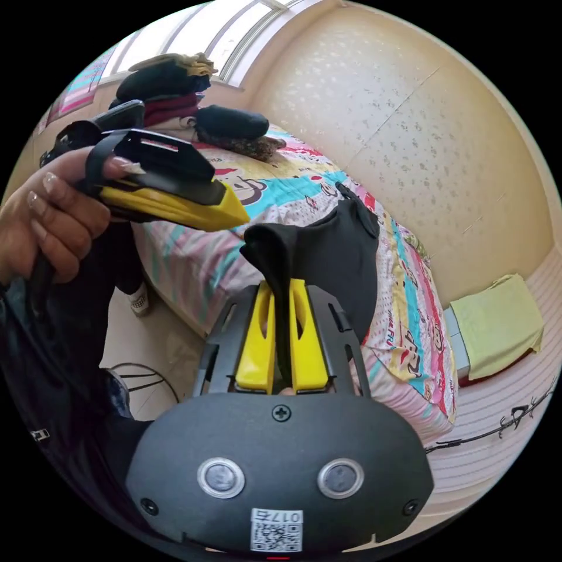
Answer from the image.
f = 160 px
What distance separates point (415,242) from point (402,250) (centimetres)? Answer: 55.2 cm.
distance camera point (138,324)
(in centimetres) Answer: 67.1 cm.
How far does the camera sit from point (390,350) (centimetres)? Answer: 35.5 cm.
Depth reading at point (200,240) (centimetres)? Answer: 28.2 cm.
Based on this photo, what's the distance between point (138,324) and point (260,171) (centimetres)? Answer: 94.6 cm.
